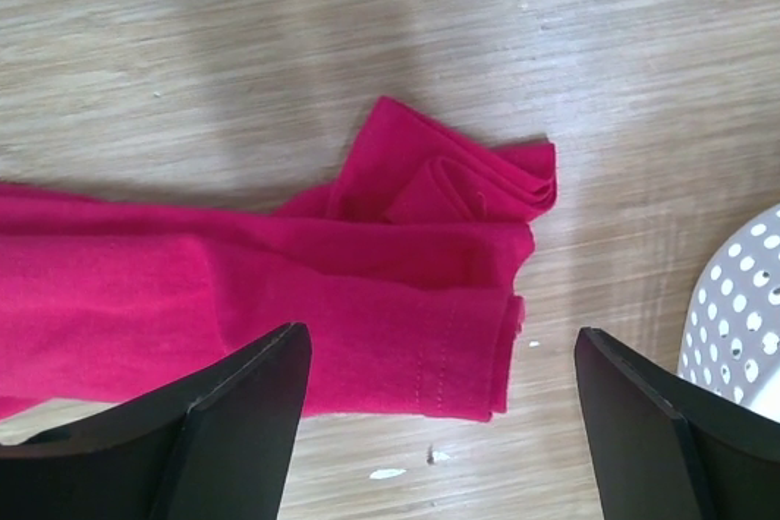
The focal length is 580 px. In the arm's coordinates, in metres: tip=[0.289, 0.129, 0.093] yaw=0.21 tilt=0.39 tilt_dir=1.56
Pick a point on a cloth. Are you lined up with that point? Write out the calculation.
Cloth: pixel (110, 301)
Going straight down, the gripper lands at: (434, 309)
Error right in the image ~ -0.108 m
Error up in the image ~ -0.015 m
Image right, in the arm's axes = (cos(yaw), sin(yaw)) = (cos(0.21), sin(0.21)) = (0.978, 0.208)
Image up, in the arm's axes = (-sin(yaw), cos(yaw)) = (-0.208, 0.978)
Move = error right * image right + error up * image up = -0.108 * (0.978, 0.208) + (-0.015) * (-0.208, 0.978) = (-0.103, -0.037) m
New position = tip + move = (0.289, 0.129) + (-0.103, -0.037) = (0.186, 0.092) m
Distance to move = sqrt((-0.103)**2 + (-0.037)**2) = 0.109 m
Lined up (within 0.02 m)? 0.109 >= 0.02, so no
